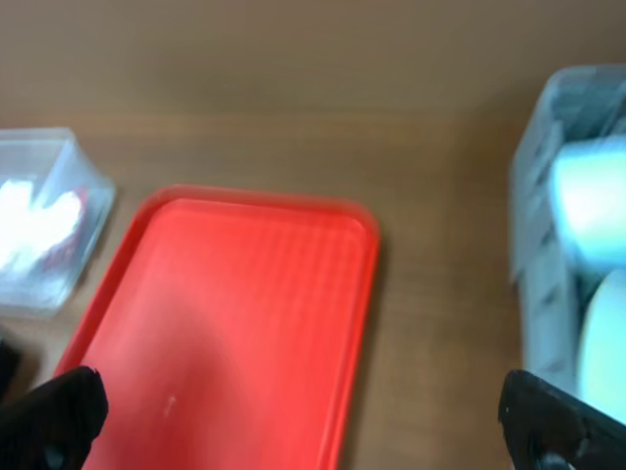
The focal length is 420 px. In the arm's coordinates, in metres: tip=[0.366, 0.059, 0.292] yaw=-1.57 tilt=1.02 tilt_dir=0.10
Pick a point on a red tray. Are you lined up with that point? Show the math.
Red tray: at (218, 334)
Going straight down, the gripper lands: below the picture
Offset right in the picture ~ -0.137 m
Offset up in the picture ~ 0.127 m
Picture right, in the arm's axes = (cos(yaw), sin(yaw)) = (cos(-1.57), sin(-1.57)) = (0.001, -1.000)
Picture up, in the arm's axes = (-sin(yaw), cos(yaw)) = (1.000, 0.001)
Move = offset right * picture right + offset up * picture up = -0.137 * (0.001, -1.000) + 0.127 * (1.000, 0.001) = (0.127, 0.137) m
Goal = tip + move = (0.366, 0.059) + (0.127, 0.137) = (0.493, 0.196) m
Length of the move = sqrt(0.127**2 + 0.137**2) = 0.187 m
Lined up (within 0.02 m)? 0.187 >= 0.02, so no
